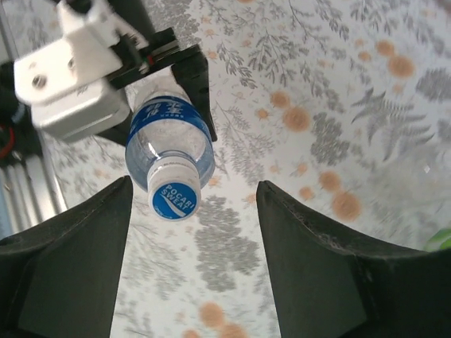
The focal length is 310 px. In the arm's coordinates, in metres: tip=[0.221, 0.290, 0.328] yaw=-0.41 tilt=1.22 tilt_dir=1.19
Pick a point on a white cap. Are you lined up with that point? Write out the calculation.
White cap: at (173, 176)
Where the gripper would land if it went straight down: (198, 195)
Offset right in the picture ≈ -0.013 m
Offset up in the picture ≈ 0.009 m
Picture right, in the arm's axes = (cos(yaw), sin(yaw)) = (cos(-0.41), sin(-0.41)) = (0.917, -0.399)
Picture up, in the arm's axes = (-sin(yaw), cos(yaw)) = (0.399, 0.917)
Move = offset right × picture right + offset up × picture up = -0.013 × (0.917, -0.399) + 0.009 × (0.399, 0.917) = (-0.008, 0.013) m
Target = tip + move = (0.221, 0.290) + (-0.008, 0.013) = (0.213, 0.303) m
Distance to move = √((-0.008)² + 0.013²) = 0.015 m
Lined up (within 0.02 m)? 0.015 < 0.02, so yes
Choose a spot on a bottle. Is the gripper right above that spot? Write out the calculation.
Bottle: at (169, 146)
Where the gripper would land if it went straight down: (198, 195)
Offset right in the picture ≈ -0.020 m
Offset up in the picture ≈ 0.033 m
Picture right, in the arm's axes = (cos(yaw), sin(yaw)) = (cos(-0.41), sin(-0.41)) = (0.917, -0.399)
Picture up, in the arm's axes = (-sin(yaw), cos(yaw)) = (0.399, 0.917)
Move = offset right × picture right + offset up × picture up = -0.020 × (0.917, -0.399) + 0.033 × (0.399, 0.917) = (-0.005, 0.038) m
Target = tip + move = (0.221, 0.290) + (-0.005, 0.038) = (0.216, 0.328) m
Distance to move = √((-0.005)² + 0.038²) = 0.038 m
Lined up (within 0.02 m)? 0.038 ≥ 0.02, so no
